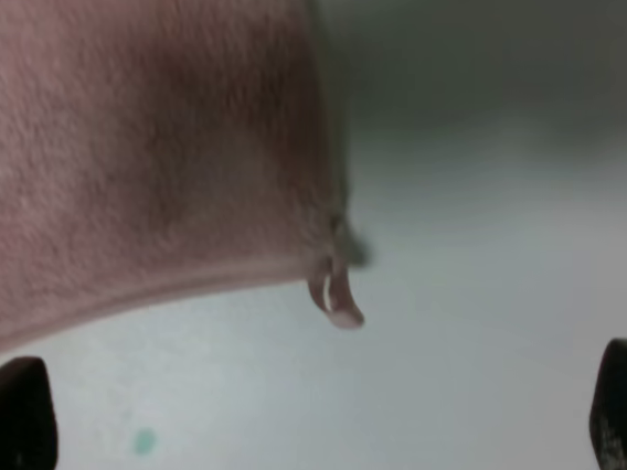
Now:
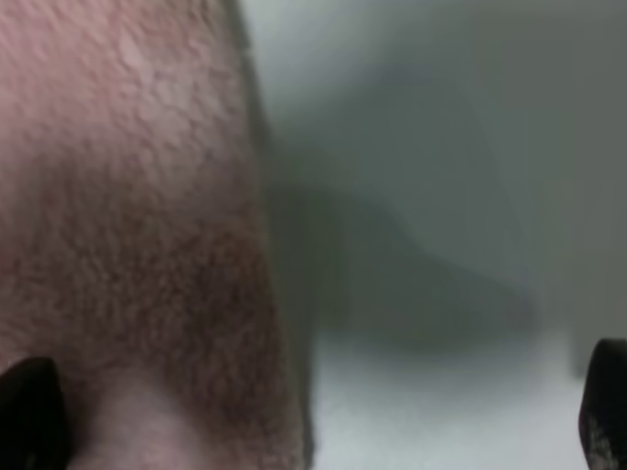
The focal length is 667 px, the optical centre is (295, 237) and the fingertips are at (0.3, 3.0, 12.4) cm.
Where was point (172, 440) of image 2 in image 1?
[255, 171]
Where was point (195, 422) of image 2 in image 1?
[270, 153]
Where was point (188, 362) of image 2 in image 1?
[264, 111]
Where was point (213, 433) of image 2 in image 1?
[282, 160]
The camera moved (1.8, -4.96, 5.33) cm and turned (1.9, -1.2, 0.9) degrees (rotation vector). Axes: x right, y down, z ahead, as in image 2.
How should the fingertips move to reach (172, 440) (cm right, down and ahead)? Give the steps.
Match in image 1: (255, 171)
Lens distortion: small
Corrected for the turn = (255, 171) rotated by (-1.9, 1.2, -0.9) degrees = (268, 194)
Disparity in y = 194 - 440 = -246 px
Pixels from centre = 194 - 237 = -43 px
Depth = (focal length · move down - pixels from centre · move ahead) / disparity = (667 · (-4.96) - (-43) · 5.33) / (-246) = (-3308.32 - (-229.19)) / (-246) = -3079.13 / (-246) = 12.5 cm
Right of the camera = (x - centre x) · depth / focal length = (172 - 295) · 12.5 / 667 = -2.3 cm
Down from the camera = (y - centre y) · depth / focal length = (440 - 237) · 12.5 / 667 = 3.8 cm
Offset = (right, down, depth) - fingertips = (-2.3, 3.8, 12.5) - (0.3, 3.0, 12.4) = (-2.6, 0.8, 0.1) cm
Between the fingers? maybe
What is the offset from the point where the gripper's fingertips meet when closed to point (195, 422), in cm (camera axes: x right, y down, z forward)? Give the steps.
Match in image 1: (270, 153)
Lens distortion: small
Corrected for the turn = (270, 153) rotated by (-1.9, 1.2, -0.9) degrees = (283, 176)
Disparity in y = 176 - 422 = -246 px
Pixels from centre = 176 - 237 = -61 px
Depth = (focal length · move down - pixels from centre · move ahead) / disparity = (667 · (-4.96) - (-61) · 5.33) / (-246) = (-3308.32 - (-325.13)) / (-246) = -2983.19 / (-246) = 12.1 cm
Right of the camera = (x - centre x) · depth / focal length = (195 - 295) · 12.1 / 667 = -1.8 cm
Down from the camera = (y - centre y) · depth / focal length = (422 - 237) · 12.1 / 667 = 3.4 cm
Offset = (right, down, depth) - fingertips = (-1.8, 3.4, 12.1) - (0.3, 3.0, 12.4) = (-2.1, 0.4, -0.3) cm
Between the fingers? maybe
